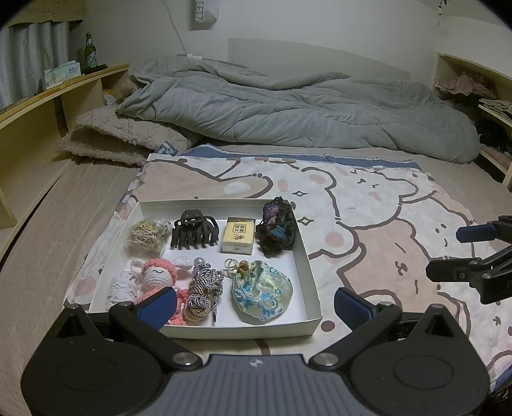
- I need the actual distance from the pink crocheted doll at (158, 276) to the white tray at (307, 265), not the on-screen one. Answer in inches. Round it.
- Somewhere around 9 inches.
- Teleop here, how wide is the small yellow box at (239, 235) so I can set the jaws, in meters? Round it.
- About 0.06 meters, judging by the image.
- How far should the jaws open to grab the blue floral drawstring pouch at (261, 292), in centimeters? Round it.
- Looks like 10 centimeters.
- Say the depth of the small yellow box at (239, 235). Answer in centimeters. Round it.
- Maybe 42 centimeters.
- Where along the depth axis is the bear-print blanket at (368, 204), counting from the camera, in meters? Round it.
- Its depth is about 0.56 meters.
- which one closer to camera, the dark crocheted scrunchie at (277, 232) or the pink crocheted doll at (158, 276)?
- That's the pink crocheted doll.
